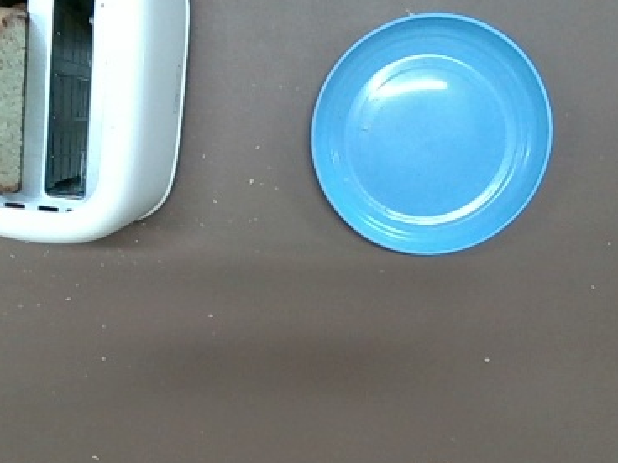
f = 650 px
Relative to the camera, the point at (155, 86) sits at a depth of 44.0 centimetres.
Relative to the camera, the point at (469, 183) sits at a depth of 57.0 centimetres.
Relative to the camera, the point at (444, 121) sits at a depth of 56.2 centimetres.
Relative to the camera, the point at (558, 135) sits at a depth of 57.5 centimetres.
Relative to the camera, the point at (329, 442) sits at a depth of 61.5 centimetres.
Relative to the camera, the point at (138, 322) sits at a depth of 58.9 centimetres.
